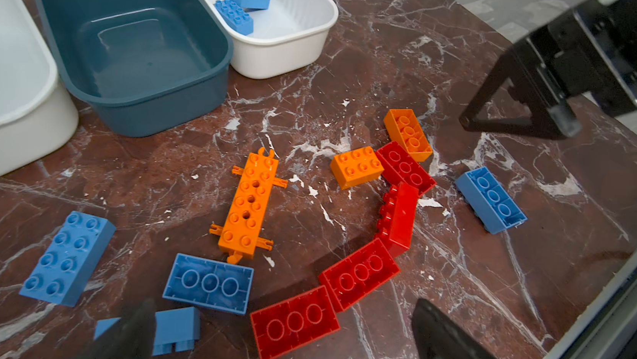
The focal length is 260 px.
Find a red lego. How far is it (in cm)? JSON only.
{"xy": [298, 320], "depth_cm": 19.9}
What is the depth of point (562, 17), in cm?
15.2
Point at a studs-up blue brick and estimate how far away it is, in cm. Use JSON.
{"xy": [67, 264], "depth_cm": 20.0}
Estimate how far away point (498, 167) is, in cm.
32.9
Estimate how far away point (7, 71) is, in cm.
30.6
